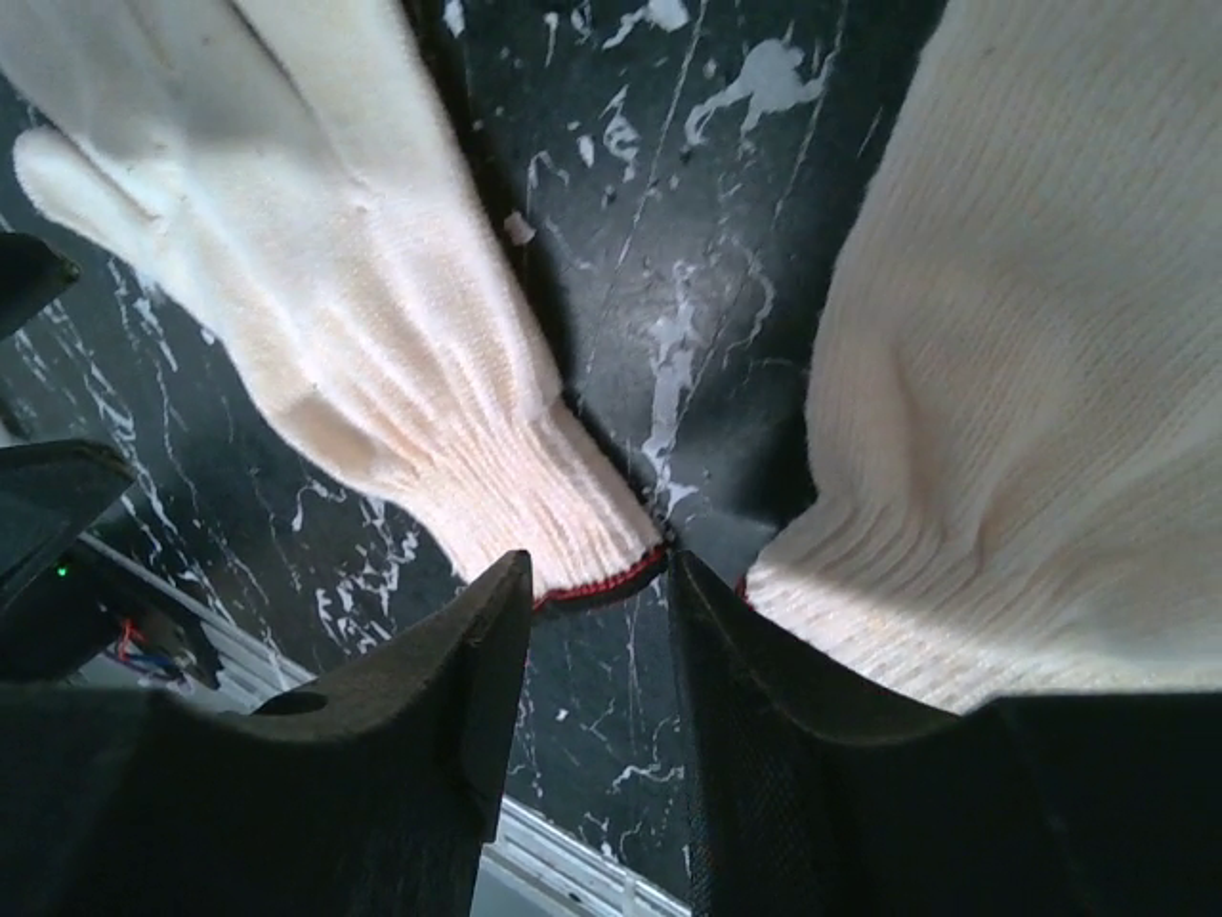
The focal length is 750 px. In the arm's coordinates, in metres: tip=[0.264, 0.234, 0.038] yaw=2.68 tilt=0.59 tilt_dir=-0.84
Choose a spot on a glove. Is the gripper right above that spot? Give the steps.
Glove: pixel (256, 151)
Spot straight below the gripper: (658, 500)
Gap right in the image ≈ -0.097 m
Gap up in the image ≈ 0.062 m
Image right, in the arm's axes = (cos(yaw), sin(yaw)) = (cos(2.68), sin(2.68)) = (-0.895, 0.445)
Image up, in the arm's axes = (-sin(yaw), cos(yaw)) = (-0.445, -0.895)
Move = gap right × image right + gap up × image up = -0.097 × (-0.895, 0.445) + 0.062 × (-0.445, -0.895) = (0.059, -0.099) m
Goal = tip + move = (0.264, 0.234) + (0.059, -0.099) = (0.323, 0.135) m
Distance to move = √(0.059² + (-0.099)²) = 0.115 m
Lined up (within 0.02 m)? 0.115 ≥ 0.02, so no
